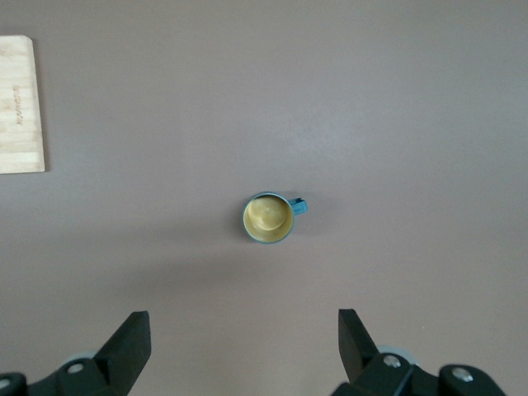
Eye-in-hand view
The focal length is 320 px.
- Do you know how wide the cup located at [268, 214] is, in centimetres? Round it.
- approximately 9 cm
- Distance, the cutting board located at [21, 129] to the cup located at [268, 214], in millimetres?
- approximately 472 mm
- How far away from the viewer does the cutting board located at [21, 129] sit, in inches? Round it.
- approximately 22 in
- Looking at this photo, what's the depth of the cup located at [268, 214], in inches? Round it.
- approximately 23 in
